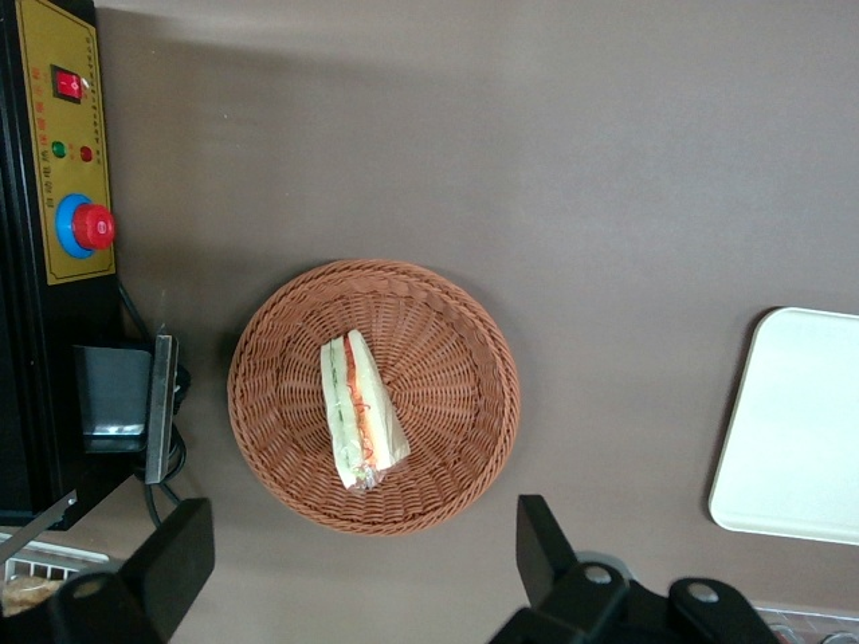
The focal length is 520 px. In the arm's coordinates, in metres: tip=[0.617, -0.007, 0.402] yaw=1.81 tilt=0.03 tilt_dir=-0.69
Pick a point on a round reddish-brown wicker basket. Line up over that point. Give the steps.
Round reddish-brown wicker basket: pixel (439, 349)
Where the gripper would land: (427, 312)
Error right in the picture ≈ 0.013 m
Error up in the picture ≈ -0.039 m
Picture right, in the arm's axes = (cos(yaw), sin(yaw)) = (cos(1.81), sin(1.81)) = (-0.237, 0.972)
Picture up, in the arm's axes = (-sin(yaw), cos(yaw)) = (-0.972, -0.237)
Move = error right × picture right + error up × picture up = 0.013 × (-0.237, 0.972) + (-0.039) × (-0.972, -0.237) = (0.035, 0.022) m
Goal = tip + move = (0.617, -0.007) + (0.035, 0.022) = (0.652, 0.015) m
Length of the move = √(0.035² + 0.022²) = 0.041 m
Lined up already (within 0.02 m)? 0.041 ≥ 0.02, so no
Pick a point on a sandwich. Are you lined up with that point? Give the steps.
Sandwich: pixel (368, 436)
Where the gripper would land: (427, 312)
Error right in the picture ≈ -0.051 m
Error up in the picture ≈ -0.099 m
Picture right, in the arm's axes = (cos(yaw), sin(yaw)) = (cos(1.81), sin(1.81)) = (-0.237, 0.972)
Picture up, in the arm's axes = (-sin(yaw), cos(yaw)) = (-0.972, -0.237)
Move = error right × picture right + error up × picture up = -0.051 × (-0.237, 0.972) + (-0.099) × (-0.972, -0.237) = (0.108, -0.026) m
Goal = tip + move = (0.617, -0.007) + (0.108, -0.026) = (0.725, -0.033) m
Length of the move = √(0.108² + (-0.026)²) = 0.111 m
Lined up (within 0.02 m)? 0.111 ≥ 0.02, so no
